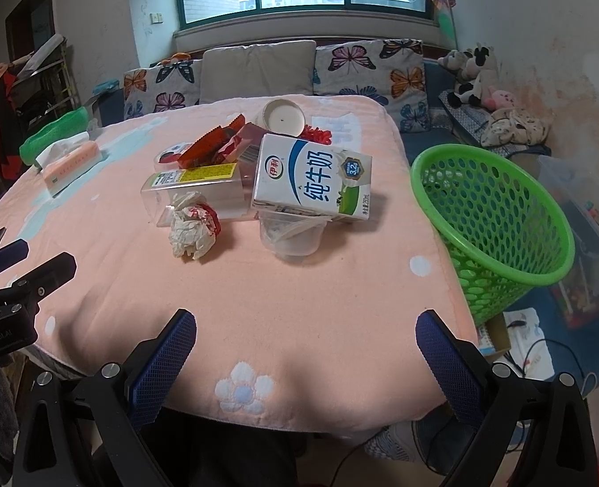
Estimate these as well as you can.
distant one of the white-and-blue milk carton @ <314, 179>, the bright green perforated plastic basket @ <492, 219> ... the bright green perforated plastic basket
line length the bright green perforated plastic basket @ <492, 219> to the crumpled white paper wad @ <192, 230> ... 49 centimeters
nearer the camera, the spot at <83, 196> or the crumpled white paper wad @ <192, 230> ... the crumpled white paper wad @ <192, 230>
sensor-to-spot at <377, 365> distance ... 18 centimeters
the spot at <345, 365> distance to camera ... 18 centimeters
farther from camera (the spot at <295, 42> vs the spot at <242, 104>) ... the spot at <295, 42>
